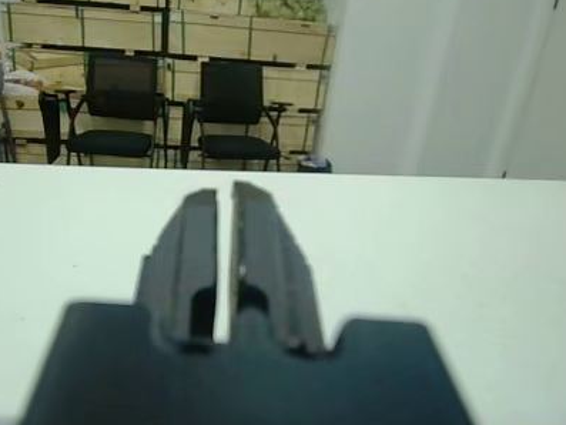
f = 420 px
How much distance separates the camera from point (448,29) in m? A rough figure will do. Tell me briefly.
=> Maybe 2.7 m.
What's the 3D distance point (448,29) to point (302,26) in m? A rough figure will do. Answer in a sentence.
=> The distance is about 0.9 m.
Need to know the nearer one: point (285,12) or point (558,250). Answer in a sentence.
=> Point (558,250) sits closer.
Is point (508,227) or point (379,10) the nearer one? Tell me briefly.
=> Going with point (508,227).
